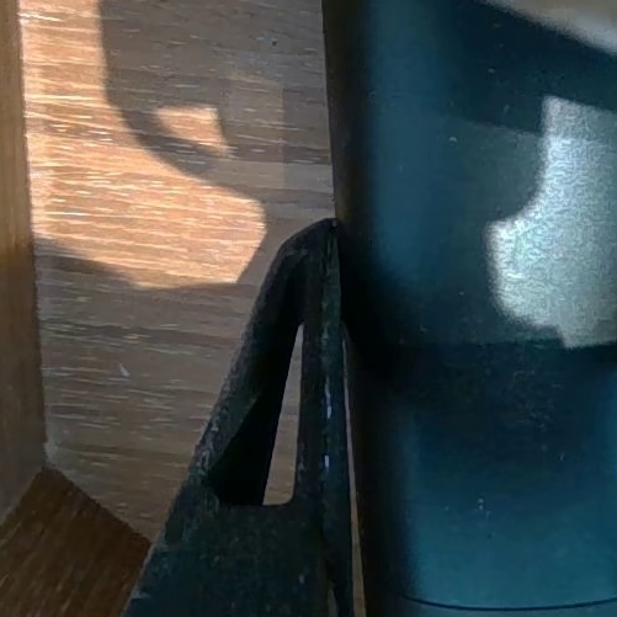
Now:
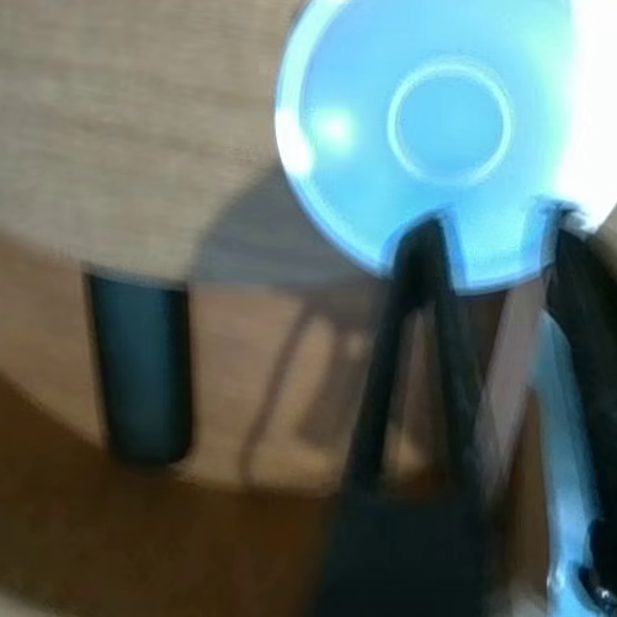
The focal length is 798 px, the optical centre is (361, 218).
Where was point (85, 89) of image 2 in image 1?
out of view
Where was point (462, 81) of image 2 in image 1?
out of view
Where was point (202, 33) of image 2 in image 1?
out of view
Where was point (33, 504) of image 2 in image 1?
out of view
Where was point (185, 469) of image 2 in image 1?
out of view
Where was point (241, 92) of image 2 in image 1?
out of view
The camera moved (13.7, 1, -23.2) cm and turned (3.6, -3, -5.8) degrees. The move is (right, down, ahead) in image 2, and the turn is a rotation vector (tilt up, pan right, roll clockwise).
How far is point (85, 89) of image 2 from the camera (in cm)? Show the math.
Match in image 1: out of view, so can't triangulate
Depth by eye ≈ 24.0 cm
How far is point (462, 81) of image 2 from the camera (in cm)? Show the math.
Match in image 1: out of view, so can't triangulate
Depth by eye ≈ 17.2 cm
